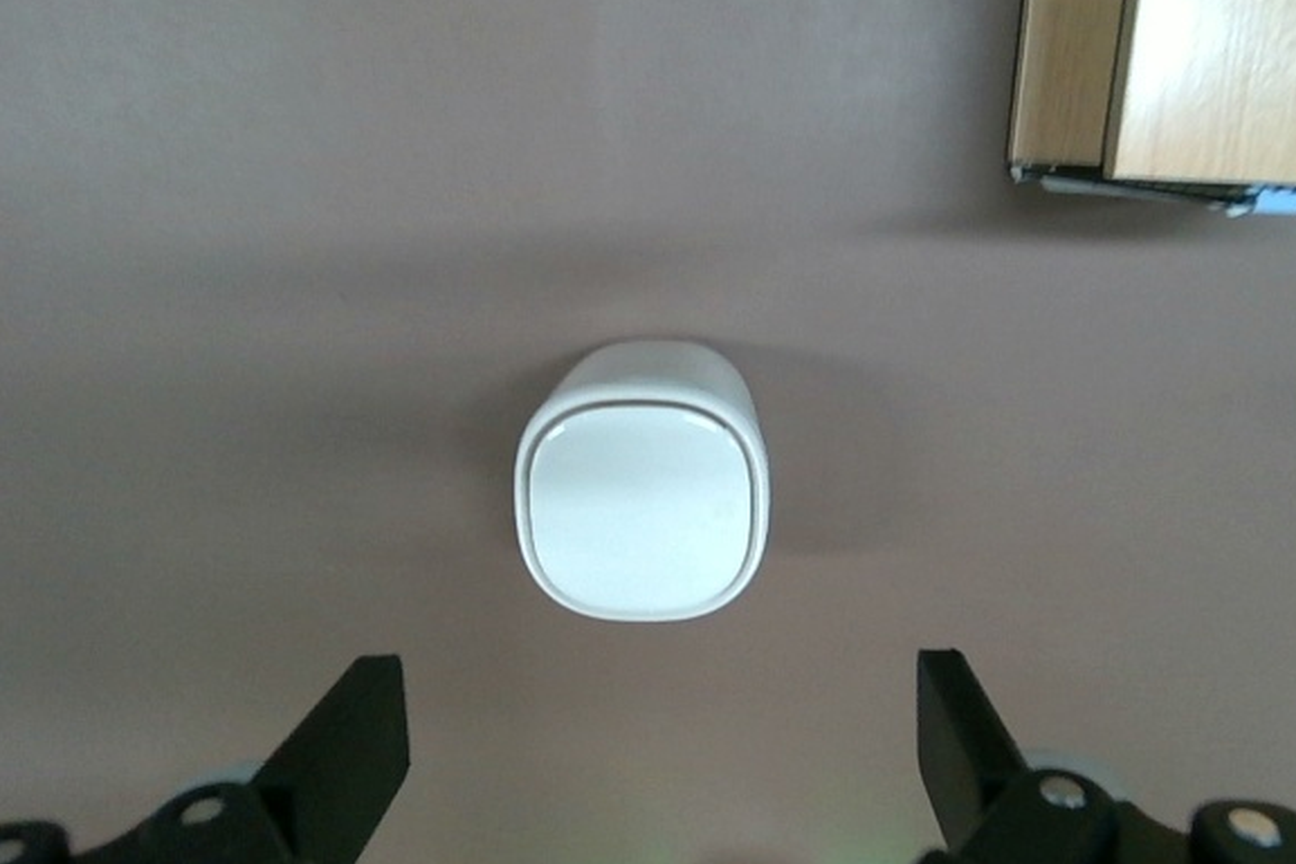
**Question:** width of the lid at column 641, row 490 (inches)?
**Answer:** Probably around 4.7 in.

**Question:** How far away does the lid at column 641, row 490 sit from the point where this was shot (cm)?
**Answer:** Roughly 45.1 cm.

